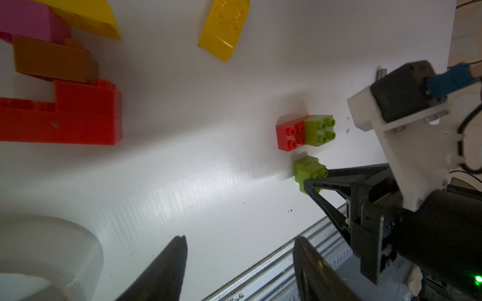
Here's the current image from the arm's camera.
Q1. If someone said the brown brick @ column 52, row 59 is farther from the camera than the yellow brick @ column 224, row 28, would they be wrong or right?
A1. wrong

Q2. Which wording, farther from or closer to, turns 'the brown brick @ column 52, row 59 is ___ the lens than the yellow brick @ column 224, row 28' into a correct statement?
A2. closer to

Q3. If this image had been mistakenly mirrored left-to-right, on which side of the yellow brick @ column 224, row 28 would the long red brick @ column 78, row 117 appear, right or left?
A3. right

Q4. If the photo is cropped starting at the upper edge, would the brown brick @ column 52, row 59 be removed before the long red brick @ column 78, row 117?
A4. yes

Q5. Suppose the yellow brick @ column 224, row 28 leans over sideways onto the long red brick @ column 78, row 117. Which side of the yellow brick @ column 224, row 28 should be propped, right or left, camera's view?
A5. left

